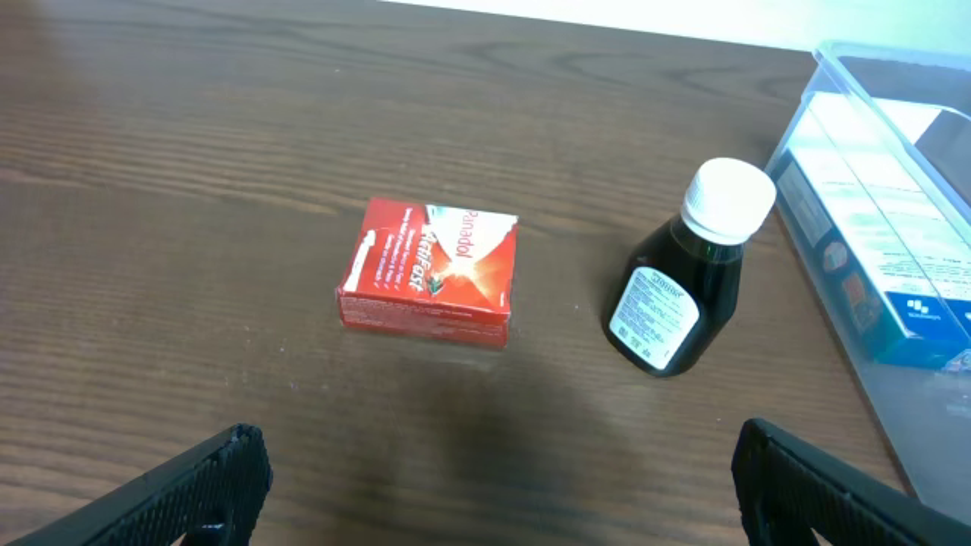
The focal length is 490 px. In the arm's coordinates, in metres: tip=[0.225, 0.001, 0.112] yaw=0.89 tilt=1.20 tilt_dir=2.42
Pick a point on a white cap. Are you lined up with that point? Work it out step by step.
White cap: pixel (730, 197)
Going straight down, the gripper lands: below the image
Offset right in the image ~ 0.091 m
Offset up in the image ~ 0.105 m
Image right, in the arm's axes = (cos(yaw), sin(yaw)) = (cos(0.89), sin(0.89)) = (0.629, 0.777)
Image up, in the arm's axes = (-sin(yaw), cos(yaw)) = (-0.777, 0.629)
Move = offset right * image right + offset up * image up = 0.091 * (0.629, 0.777) + 0.105 * (-0.777, 0.629) = (-0.024, 0.137) m
Goal = tip + move = (0.225, 0.001) + (-0.024, 0.137) = (0.201, 0.138) m
Length of the move = sqrt((-0.024)**2 + 0.137**2) = 0.139 m
Lined up (within 0.02 m)? 0.139 >= 0.02, so no
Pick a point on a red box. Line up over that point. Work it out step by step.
Red box: pixel (427, 285)
Going straight down, the gripper lands: below the image
Offset right in the image ~ -0.020 m
Offset up in the image ~ 0.120 m
Image right, in the arm's axes = (cos(yaw), sin(yaw)) = (cos(0.89), sin(0.89)) = (0.629, 0.777)
Image up, in the arm's axes = (-sin(yaw), cos(yaw)) = (-0.777, 0.629)
Move = offset right * image right + offset up * image up = -0.020 * (0.629, 0.777) + 0.120 * (-0.777, 0.629) = (-0.106, 0.060) m
Goal = tip + move = (0.225, 0.001) + (-0.106, 0.060) = (0.119, 0.061) m
Length of the move = sqrt((-0.106)**2 + 0.060**2) = 0.122 m
Lined up to begin with (within 0.02 m)? 0.122 >= 0.02, so no
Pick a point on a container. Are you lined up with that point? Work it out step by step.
Container: pixel (868, 169)
Going straight down, the gripper lands: below the image
Offset right in the image ~ 0.230 m
Offset up in the image ~ 0.201 m
Image right, in the arm's axes = (cos(yaw), sin(yaw)) = (cos(0.89), sin(0.89)) = (0.629, 0.777)
Image up, in the arm's axes = (-sin(yaw), cos(yaw)) = (-0.777, 0.629)
Move = offset right * image right + offset up * image up = 0.230 * (0.629, 0.777) + 0.201 * (-0.777, 0.629) = (-0.012, 0.305) m
Goal = tip + move = (0.225, 0.001) + (-0.012, 0.305) = (0.213, 0.306) m
Length of the move = sqrt((-0.012)**2 + 0.305**2) = 0.305 m
Lined up (within 0.02 m)? 0.305 >= 0.02, so no
